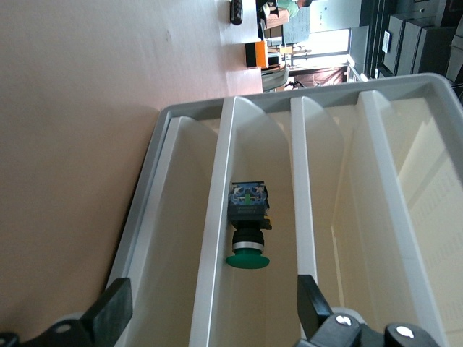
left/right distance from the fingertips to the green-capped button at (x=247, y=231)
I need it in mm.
right by 22

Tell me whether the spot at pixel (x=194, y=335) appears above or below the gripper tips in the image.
below

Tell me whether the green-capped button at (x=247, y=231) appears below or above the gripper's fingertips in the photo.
above

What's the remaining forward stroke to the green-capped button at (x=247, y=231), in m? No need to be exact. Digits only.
0.08

